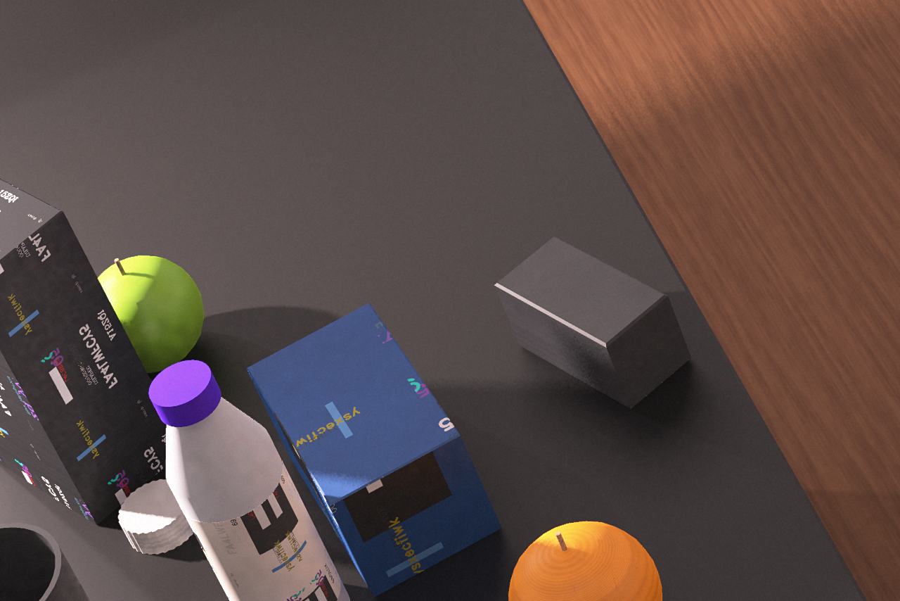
Query: Please estimate how far the block at <593, 321> lies from the box at <374, 449>. I need it in feet.
Result: 0.4 feet
Query: In this picture, how far from the camera is the box at <374, 449> (feet)?
Result: 5.1 feet
Query: I need the actual distance from the bottle at <239, 495> to point <849, 319>, not the on-screen one. I need it in feet.
Result: 4.1 feet
Query: What's the depth of the bottle at <239, 495> in this frame (feet)?
Result: 4.9 feet
Query: How distant is the cap at <154, 519> from point <248, 173> (feet)?
Result: 1.0 feet
Query: How far is the block at <593, 321> from me, looking through this camera (feet)?
Result: 5.3 feet
Query: The cap at <154, 519> is less than 3 feet from camera, true? (yes/no)
Result: No
